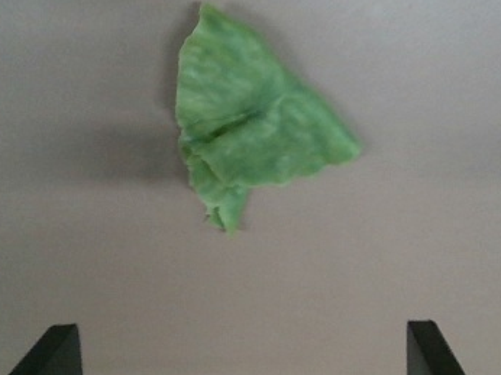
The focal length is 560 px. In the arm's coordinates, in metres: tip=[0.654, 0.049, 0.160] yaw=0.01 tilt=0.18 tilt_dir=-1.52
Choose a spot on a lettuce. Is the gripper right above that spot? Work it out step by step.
Lettuce: at (251, 118)
Going straight down, the gripper lands at: (257, 158)
Error right in the picture: about -0.003 m
Error up in the picture: about 0.022 m
Picture right, in the arm's axes = (cos(yaw), sin(yaw)) = (cos(0.01), sin(0.01)) = (1.000, 0.010)
Picture up, in the arm's axes = (-sin(yaw), cos(yaw)) = (-0.010, 1.000)
Move = error right * picture right + error up * picture up = -0.003 * (1.000, 0.010) + 0.022 * (-0.010, 1.000) = (-0.003, 0.022) m
New position = tip + move = (0.654, 0.049) + (-0.003, 0.022) = (0.651, 0.071) m
Length of the move = sqrt((-0.003)^2 + 0.022^2) = 0.022 m
Lined up (within 0.02 m)? 0.022 >= 0.02, so no
